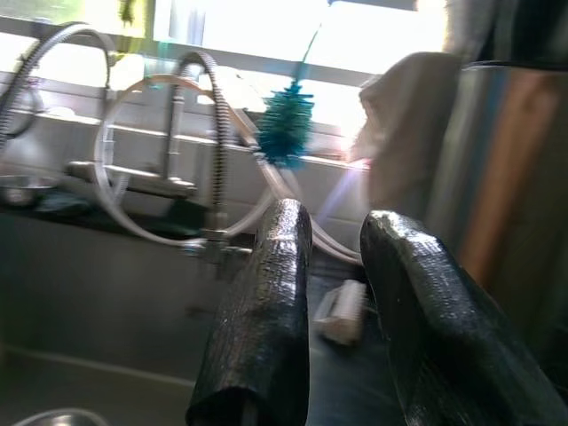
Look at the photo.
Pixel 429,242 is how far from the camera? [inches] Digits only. 2.9
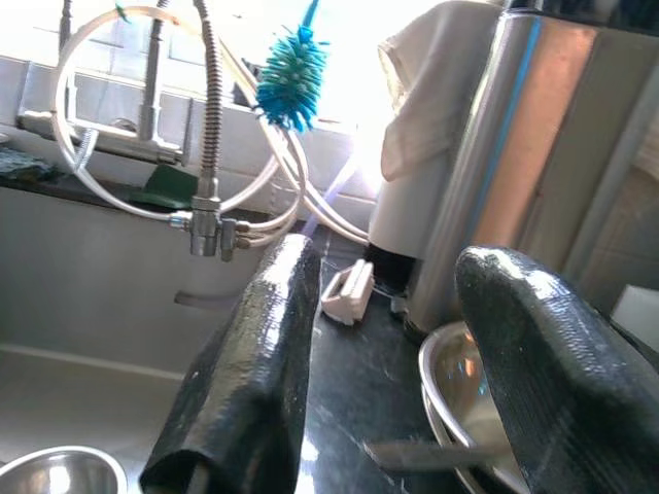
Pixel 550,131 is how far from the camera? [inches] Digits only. 10.5
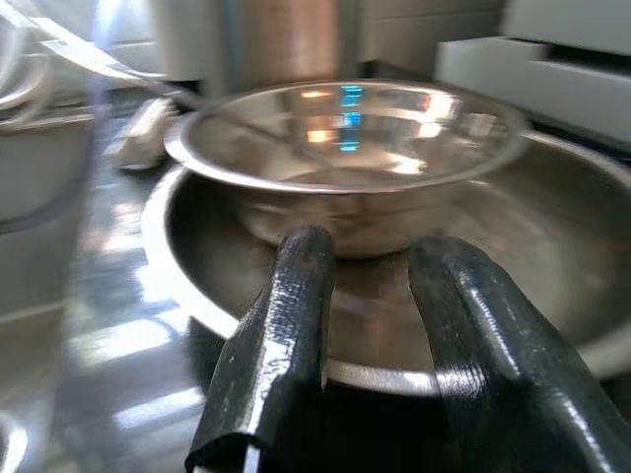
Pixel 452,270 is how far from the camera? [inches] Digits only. 3.0
